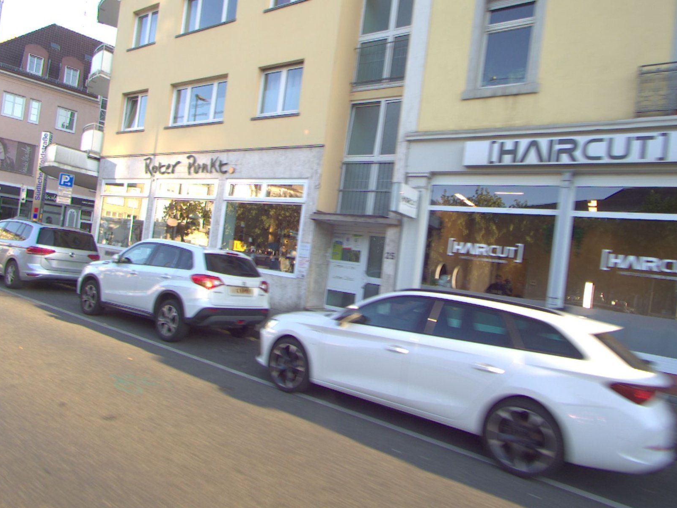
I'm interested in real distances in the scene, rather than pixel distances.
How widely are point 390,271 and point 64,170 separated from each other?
14.7 m

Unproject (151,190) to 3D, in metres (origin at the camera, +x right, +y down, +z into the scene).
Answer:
(-6.64, -2.16, 15.25)

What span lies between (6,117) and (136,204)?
19.0m

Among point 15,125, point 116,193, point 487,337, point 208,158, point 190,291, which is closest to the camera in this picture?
point 487,337

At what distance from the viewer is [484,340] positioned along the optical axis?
3.87 m

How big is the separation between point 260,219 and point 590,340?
16.9 m

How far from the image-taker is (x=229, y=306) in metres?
6.93

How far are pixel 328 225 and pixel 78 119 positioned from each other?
2909 centimetres

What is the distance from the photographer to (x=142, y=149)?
51.6 feet

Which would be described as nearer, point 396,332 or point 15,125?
point 396,332

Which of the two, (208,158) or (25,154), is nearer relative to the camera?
(208,158)

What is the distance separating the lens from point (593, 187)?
7721 millimetres

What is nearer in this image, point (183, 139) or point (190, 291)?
point (190, 291)

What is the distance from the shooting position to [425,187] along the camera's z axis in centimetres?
936

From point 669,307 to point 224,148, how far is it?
13.4 metres

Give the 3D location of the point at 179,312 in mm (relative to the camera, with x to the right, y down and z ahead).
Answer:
(-2524, 892, 6745)

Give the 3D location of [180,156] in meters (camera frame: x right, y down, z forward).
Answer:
(-5.32, -3.16, 14.47)

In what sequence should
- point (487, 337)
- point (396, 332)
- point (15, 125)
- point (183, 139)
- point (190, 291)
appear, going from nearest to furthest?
1. point (487, 337)
2. point (396, 332)
3. point (190, 291)
4. point (183, 139)
5. point (15, 125)

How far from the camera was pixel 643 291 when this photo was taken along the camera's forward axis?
434 inches

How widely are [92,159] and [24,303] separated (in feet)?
34.6

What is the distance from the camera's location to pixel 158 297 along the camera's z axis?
22.9 ft

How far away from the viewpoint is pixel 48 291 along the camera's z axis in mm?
10561

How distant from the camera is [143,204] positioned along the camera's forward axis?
1862 cm
